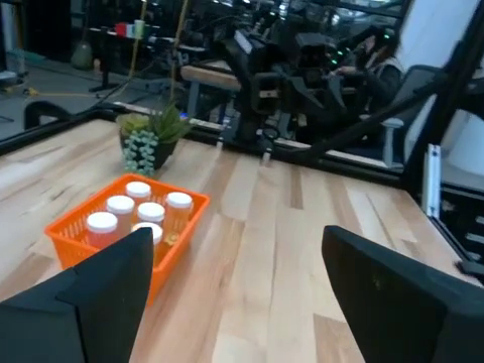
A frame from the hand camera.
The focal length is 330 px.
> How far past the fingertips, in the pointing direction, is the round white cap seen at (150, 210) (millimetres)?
203 mm
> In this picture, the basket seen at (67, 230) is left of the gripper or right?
Left
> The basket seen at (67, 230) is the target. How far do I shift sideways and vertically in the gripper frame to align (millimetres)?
Left by 148 mm, down by 91 mm
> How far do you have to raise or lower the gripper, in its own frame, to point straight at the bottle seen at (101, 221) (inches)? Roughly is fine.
Down by 3 in
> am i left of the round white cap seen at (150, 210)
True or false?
False
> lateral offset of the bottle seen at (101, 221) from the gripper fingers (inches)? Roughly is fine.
Left by 4 in
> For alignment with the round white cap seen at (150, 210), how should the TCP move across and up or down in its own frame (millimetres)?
Left by 72 mm, down by 81 mm
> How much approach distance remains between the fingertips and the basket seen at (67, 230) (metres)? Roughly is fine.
0.18 m
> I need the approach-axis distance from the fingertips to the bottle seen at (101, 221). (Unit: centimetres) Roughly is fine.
17 cm
